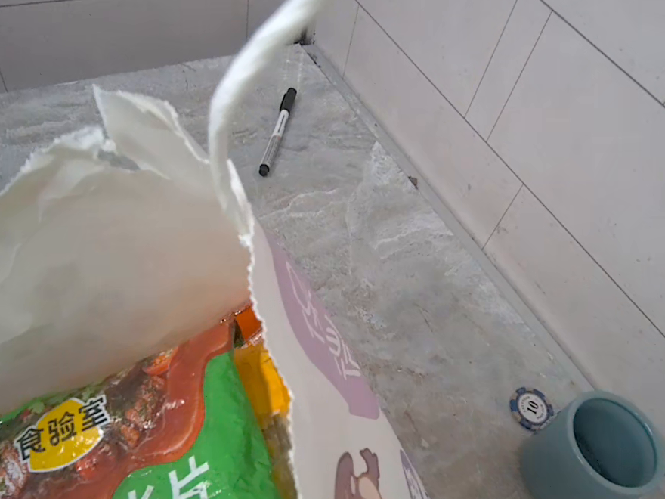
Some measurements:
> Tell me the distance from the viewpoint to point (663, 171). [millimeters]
419 mm
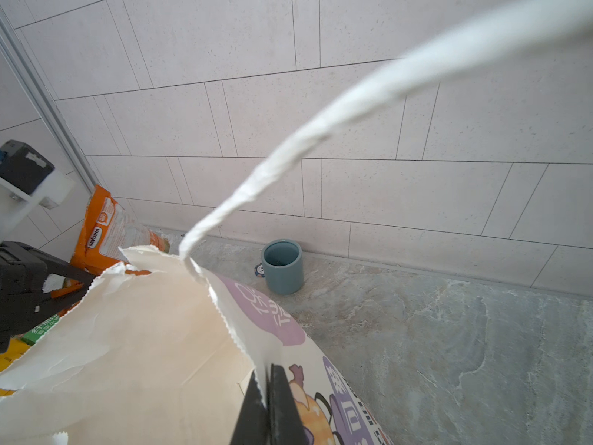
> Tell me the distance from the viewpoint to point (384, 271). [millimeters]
506 mm
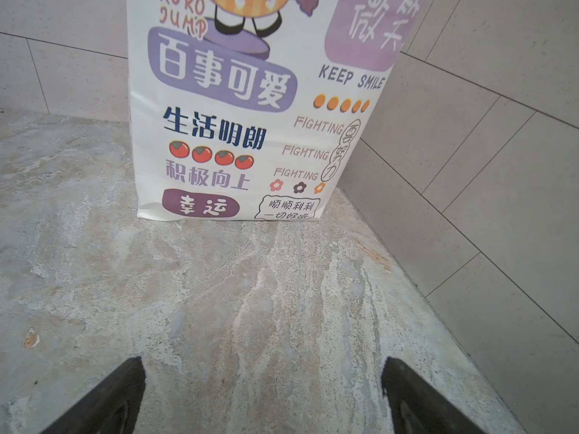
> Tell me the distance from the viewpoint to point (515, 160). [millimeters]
283 mm
